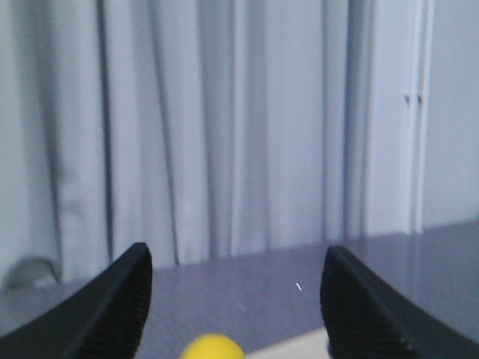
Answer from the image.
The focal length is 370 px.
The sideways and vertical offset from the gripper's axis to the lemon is 2.5 centimetres to the left and 19.2 centimetres down.
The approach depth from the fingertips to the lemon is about 15.3 centimetres.
